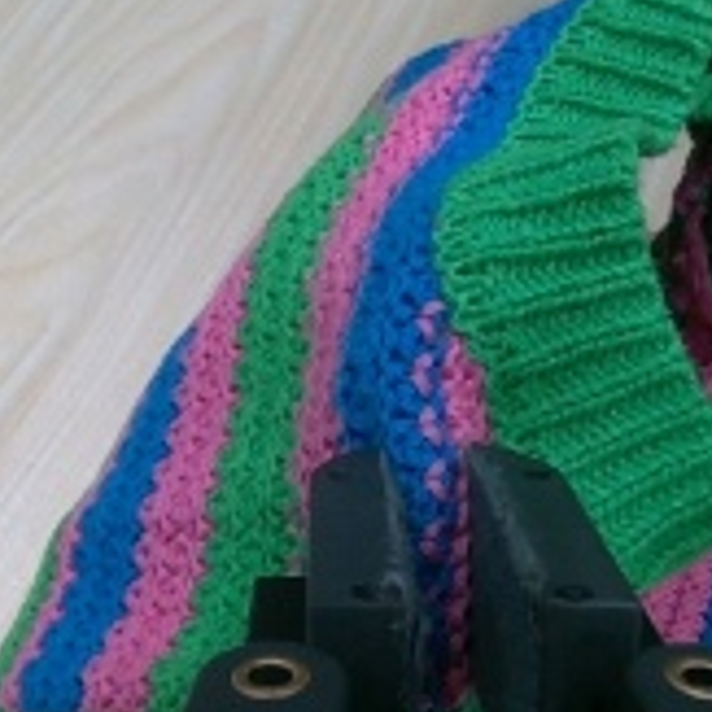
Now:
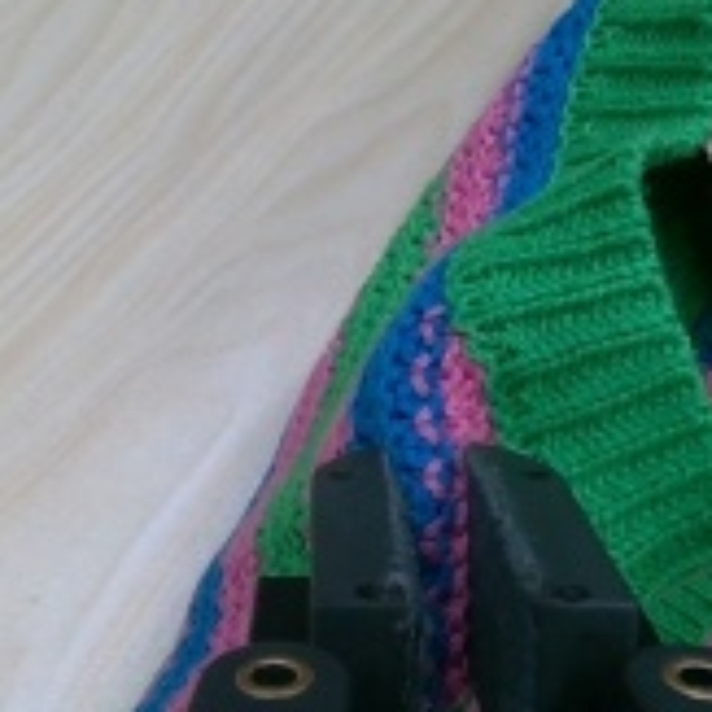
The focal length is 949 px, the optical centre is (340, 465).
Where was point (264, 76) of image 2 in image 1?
[86, 15]
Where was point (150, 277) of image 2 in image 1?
out of view
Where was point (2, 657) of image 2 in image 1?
out of view
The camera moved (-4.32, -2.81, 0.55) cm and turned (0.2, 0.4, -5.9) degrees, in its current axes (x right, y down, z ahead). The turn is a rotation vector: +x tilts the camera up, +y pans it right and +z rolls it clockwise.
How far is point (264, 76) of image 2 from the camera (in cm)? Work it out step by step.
In image 1: (86, 15)
Lens distortion: small
With the camera's turn undone = (86, 15) rotated by (-0.2, -0.4, 5.9) degrees = (127, -6)
Disparity in x = 127 - 264 = -137 px
Pixels from centre = 127 - 340 = -213 px
Depth = (focal length × move right - pixels from centre × move ahead) / disparity = (949 × (-4.32) - (-213) × 0.55) / (-137) = (-4099.68 - (-117.15)) / (-137) = -3982.53 / (-137) = 29.1 cm
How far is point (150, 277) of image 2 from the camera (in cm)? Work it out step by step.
In image 1: out of view, so can't triangulate
Estimated depth ≈ 24.5 cm
